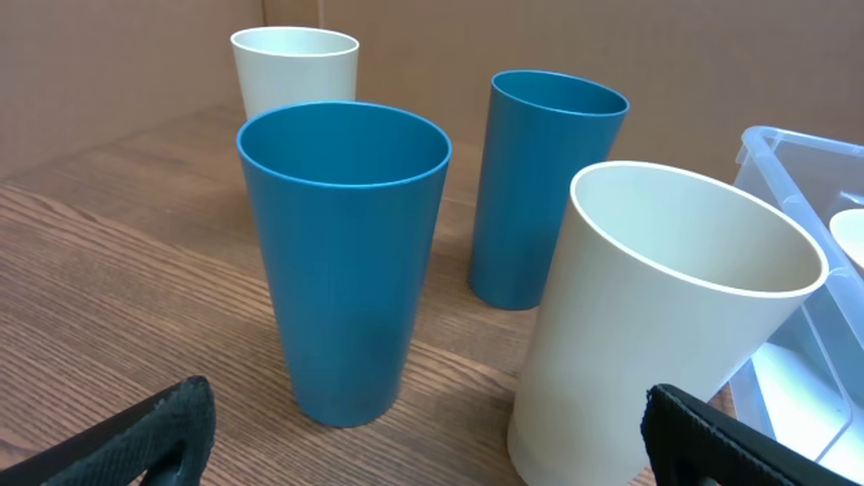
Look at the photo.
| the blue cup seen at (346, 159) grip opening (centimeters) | 7.4 |
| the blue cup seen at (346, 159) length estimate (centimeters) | 16.4 |
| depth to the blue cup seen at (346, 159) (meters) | 0.236 |
